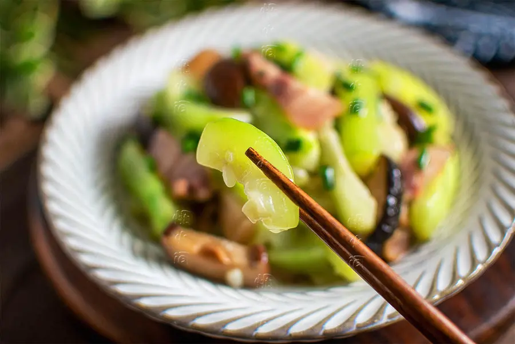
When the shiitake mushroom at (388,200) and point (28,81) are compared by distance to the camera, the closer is the shiitake mushroom at (388,200).
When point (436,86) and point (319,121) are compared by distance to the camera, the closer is point (319,121).
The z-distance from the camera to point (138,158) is 356 millimetres.
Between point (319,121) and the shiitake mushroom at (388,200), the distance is 51 millimetres.
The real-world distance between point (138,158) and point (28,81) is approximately 129 millimetres.
